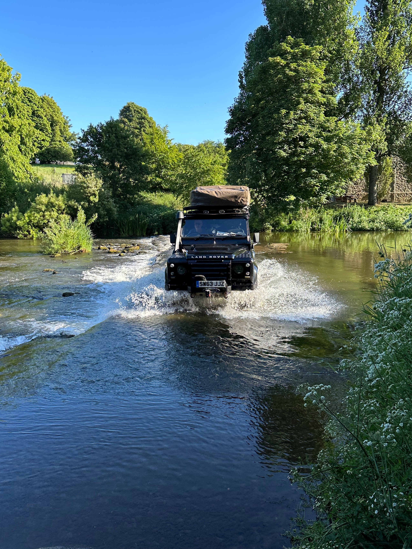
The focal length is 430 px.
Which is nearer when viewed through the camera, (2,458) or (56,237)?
(2,458)

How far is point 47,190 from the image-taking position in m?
33.2

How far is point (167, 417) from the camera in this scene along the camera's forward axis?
5391 millimetres

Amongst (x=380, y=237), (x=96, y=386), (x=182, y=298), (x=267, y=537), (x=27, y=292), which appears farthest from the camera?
(x=380, y=237)

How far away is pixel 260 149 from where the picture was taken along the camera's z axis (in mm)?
28815

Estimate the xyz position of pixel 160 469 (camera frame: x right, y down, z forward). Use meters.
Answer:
(-0.46, 1.92, 4.33)

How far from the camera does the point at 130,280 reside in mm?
15072

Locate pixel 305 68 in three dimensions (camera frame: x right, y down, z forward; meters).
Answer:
(6.15, -12.77, 26.59)

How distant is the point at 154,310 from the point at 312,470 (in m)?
7.60

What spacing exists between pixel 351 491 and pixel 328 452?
3.91ft

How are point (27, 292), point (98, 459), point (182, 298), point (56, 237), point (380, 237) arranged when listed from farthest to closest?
point (380, 237) → point (56, 237) → point (27, 292) → point (182, 298) → point (98, 459)

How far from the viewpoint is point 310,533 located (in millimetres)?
2836

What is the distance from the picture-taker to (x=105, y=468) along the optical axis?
4304 millimetres

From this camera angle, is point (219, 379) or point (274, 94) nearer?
point (219, 379)

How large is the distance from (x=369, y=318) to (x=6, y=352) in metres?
6.38

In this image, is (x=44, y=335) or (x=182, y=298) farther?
(x=182, y=298)

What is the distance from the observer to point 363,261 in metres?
18.3

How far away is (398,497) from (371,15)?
131ft

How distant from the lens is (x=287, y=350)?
7.78m

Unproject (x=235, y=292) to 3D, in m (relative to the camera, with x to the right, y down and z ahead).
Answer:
(0.71, 0.43, 10.74)

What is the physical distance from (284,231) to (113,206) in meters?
12.5

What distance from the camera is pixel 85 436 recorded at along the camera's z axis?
493 centimetres

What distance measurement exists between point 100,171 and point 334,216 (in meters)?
18.6
